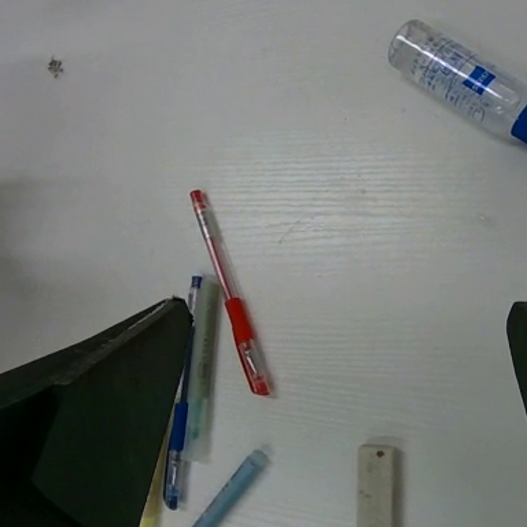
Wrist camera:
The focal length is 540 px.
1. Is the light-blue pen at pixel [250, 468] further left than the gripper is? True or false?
true
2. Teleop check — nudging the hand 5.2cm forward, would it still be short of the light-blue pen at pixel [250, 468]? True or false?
false
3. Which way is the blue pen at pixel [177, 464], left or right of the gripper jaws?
Left, judging by the image.
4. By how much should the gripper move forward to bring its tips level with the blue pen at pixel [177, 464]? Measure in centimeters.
3.4cm more.
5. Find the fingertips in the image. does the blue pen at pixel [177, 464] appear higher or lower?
In the image, the blue pen at pixel [177, 464] appears lower than the fingertips.
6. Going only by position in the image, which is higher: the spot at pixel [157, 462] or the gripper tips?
The gripper tips are higher in the image.
